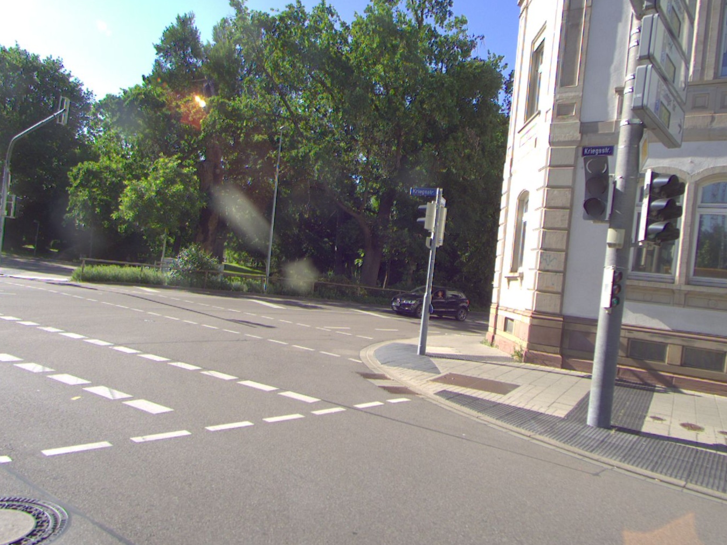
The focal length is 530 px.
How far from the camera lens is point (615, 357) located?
6.66 m

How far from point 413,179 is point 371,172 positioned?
4.35 meters

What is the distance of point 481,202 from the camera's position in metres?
33.5

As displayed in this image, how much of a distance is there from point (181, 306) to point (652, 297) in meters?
12.7

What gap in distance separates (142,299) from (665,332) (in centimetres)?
1458

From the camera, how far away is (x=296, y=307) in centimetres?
2098

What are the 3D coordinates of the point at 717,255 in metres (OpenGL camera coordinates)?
(6.49, 0.30, -9.79)

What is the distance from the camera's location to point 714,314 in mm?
9594

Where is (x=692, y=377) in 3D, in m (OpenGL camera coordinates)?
(5.97, -1.83, -9.65)

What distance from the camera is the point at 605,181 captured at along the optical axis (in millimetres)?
6811

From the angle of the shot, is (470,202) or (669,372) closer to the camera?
(669,372)

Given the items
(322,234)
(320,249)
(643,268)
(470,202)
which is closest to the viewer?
(643,268)

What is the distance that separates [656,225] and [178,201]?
23.2 m

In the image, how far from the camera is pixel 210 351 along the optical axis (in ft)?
29.6

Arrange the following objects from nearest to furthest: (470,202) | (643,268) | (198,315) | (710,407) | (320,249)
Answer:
(710,407)
(643,268)
(198,315)
(470,202)
(320,249)

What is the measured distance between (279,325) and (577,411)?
29.8ft

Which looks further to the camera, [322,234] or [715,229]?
[322,234]

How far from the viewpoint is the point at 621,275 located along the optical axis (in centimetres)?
651

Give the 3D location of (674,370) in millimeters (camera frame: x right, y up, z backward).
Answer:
(5741, -1736, -9808)

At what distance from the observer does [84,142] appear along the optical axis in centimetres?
5251

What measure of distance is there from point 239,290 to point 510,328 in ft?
52.1

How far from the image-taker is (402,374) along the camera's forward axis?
9161 mm

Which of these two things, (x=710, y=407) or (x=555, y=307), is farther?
(x=555, y=307)
